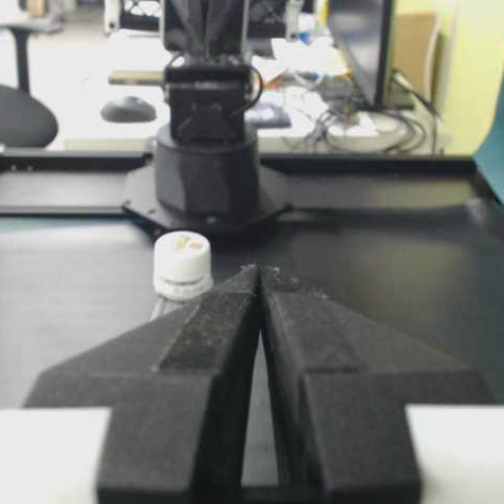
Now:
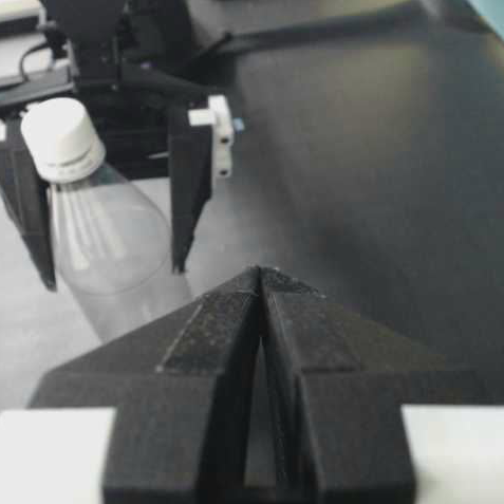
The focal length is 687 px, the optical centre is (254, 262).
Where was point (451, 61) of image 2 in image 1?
[491, 266]
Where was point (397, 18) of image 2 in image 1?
[444, 219]
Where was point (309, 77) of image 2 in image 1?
[357, 257]
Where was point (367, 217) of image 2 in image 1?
hidden
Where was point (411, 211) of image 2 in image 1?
hidden
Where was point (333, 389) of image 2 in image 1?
on the gripper
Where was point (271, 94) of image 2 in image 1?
[320, 266]
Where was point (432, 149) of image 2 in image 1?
[467, 344]
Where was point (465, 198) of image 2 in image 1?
[495, 396]
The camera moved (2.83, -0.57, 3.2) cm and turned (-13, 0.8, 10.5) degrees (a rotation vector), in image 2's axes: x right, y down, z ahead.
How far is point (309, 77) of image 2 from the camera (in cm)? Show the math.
Match in image 1: (357, 257)
Lens distortion: small
With the camera's turn undone = (357, 257) rotated by (13, -0.8, -10.5) degrees = (333, 81)
Disparity in x = 333 − 309 = 24 px
Pixels from centre = 333 − 254 = 79 px
Depth = (focal length × move right − pixels from centre × move ahead) ÷ disparity = (687 × 2.83 − 79 × 3.2) ÷ 24 = (1944.21 − 252.8) ÷ 24 = 1691.41 ÷ 24 = 70.5 cm
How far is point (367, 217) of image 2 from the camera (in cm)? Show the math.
Match in image 1: hidden, so can't triangulate
Depth ≈ 53.3 cm
